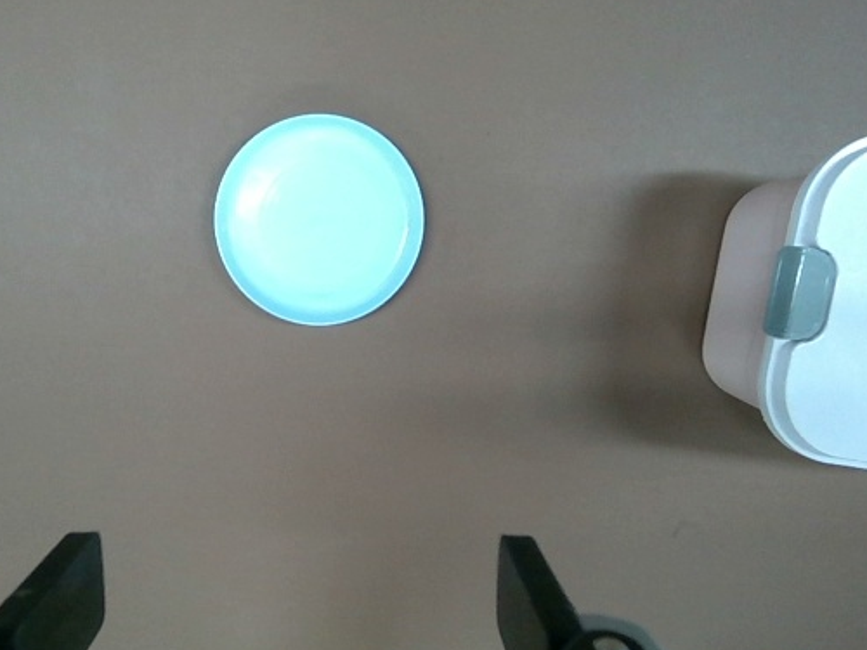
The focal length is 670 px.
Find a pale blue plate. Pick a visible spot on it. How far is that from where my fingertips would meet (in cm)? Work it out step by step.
Where the fingertips would meet: at (299, 573), depth ≈ 16.4 cm
Pale blue plate: at (319, 212), depth ≈ 60.6 cm
Forward = object depth - fingertip depth = 60.6 - 16.4 = 44.2 cm
Right of the fingertips ≈ -1.0 cm
Down from the fingertips ≈ -15.9 cm
Straight-line distance = √(forward² + right² + down²) = √(44.2² + (-1.0)² + (-15.9)²) = 47.0 cm
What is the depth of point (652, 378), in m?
0.633
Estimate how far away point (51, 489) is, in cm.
64.4
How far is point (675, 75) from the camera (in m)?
0.599
